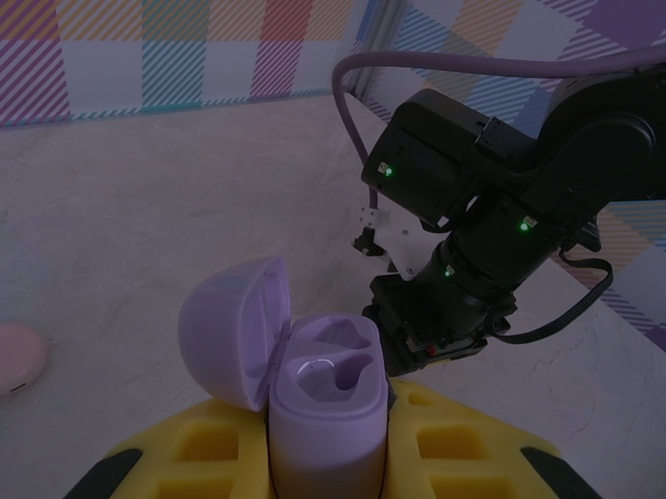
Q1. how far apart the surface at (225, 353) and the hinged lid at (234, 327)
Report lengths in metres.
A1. 0.005 m

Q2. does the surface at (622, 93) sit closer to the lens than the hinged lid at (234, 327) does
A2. No

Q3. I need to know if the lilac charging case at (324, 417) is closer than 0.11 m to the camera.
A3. Yes

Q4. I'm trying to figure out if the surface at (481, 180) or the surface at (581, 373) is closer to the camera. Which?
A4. The surface at (481, 180)

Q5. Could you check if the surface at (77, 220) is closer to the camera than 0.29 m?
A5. No

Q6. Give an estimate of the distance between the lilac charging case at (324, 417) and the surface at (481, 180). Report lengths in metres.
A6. 0.212 m

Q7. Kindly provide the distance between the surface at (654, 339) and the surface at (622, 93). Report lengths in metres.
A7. 0.586 m

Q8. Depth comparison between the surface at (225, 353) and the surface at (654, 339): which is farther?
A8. The surface at (654, 339)

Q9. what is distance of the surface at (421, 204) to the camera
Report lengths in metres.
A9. 0.253 m

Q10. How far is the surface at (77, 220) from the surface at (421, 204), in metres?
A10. 0.317 m

